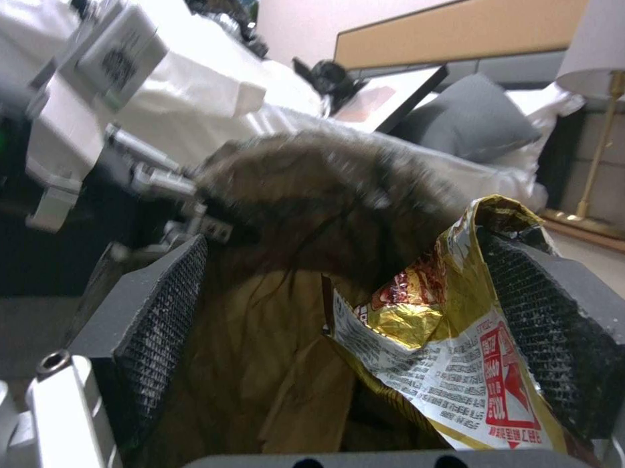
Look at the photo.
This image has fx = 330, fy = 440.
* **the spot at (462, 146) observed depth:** 102.0 cm
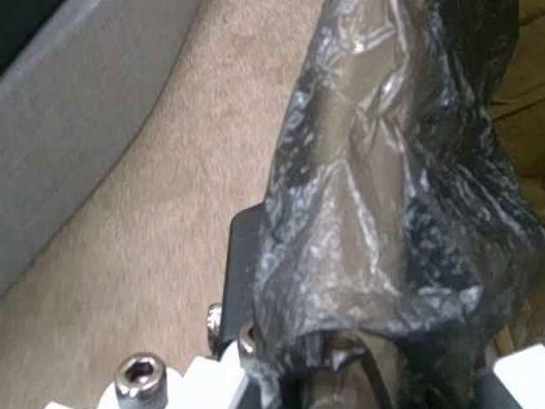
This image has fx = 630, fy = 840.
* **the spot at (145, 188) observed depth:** 78.4 cm
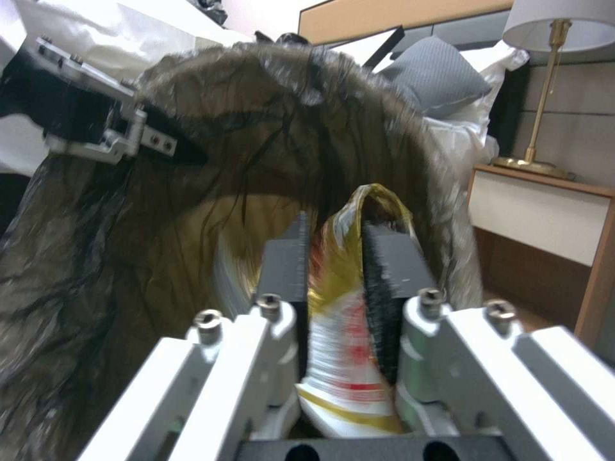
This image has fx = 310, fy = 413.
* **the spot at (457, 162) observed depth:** 102.3 cm
